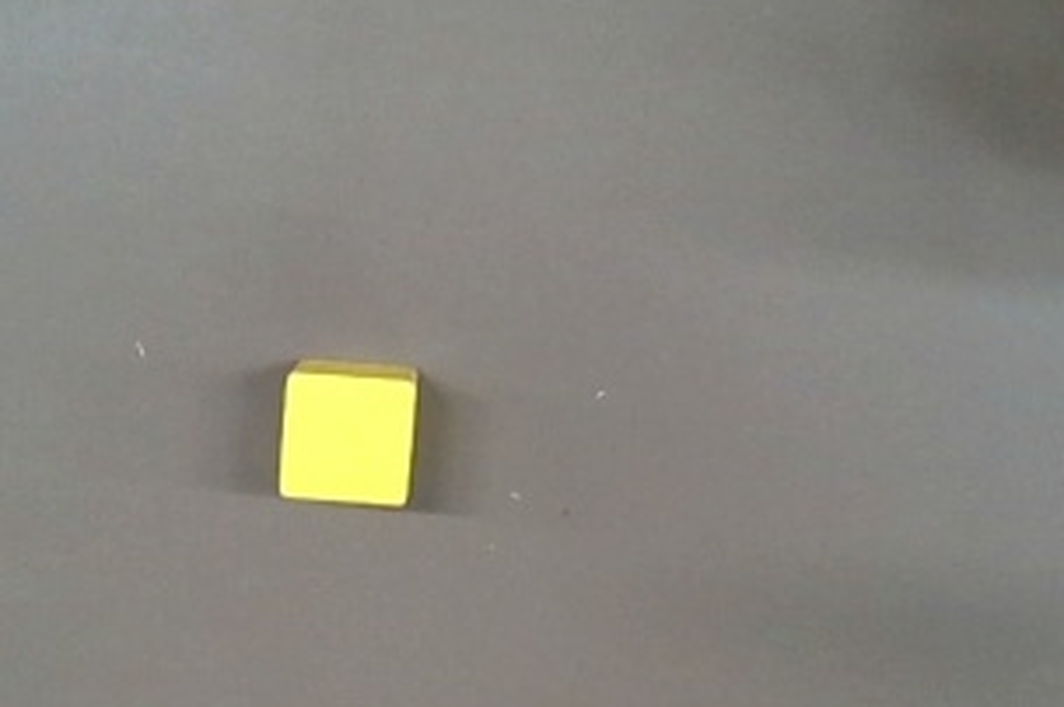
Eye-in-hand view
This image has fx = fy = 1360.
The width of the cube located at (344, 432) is 5 cm.
